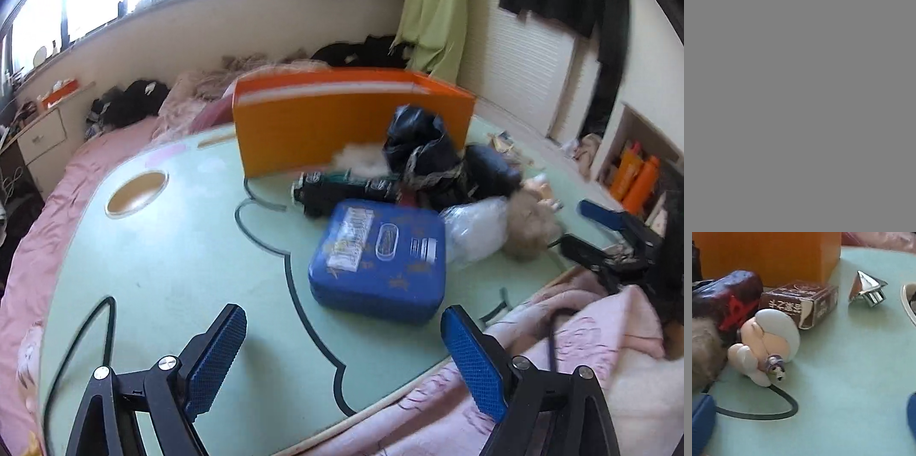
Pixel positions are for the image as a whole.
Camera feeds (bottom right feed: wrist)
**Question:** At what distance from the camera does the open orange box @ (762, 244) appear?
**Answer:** 8.8 inches.

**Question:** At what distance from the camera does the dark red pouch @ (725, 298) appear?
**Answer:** 5.9 inches.

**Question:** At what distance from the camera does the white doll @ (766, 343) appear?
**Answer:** 5.1 inches.

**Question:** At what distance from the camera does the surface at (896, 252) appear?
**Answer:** 13.8 inches.

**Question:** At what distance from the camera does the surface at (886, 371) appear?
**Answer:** 5.7 inches.

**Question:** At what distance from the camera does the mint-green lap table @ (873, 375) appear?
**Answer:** 5.6 inches.

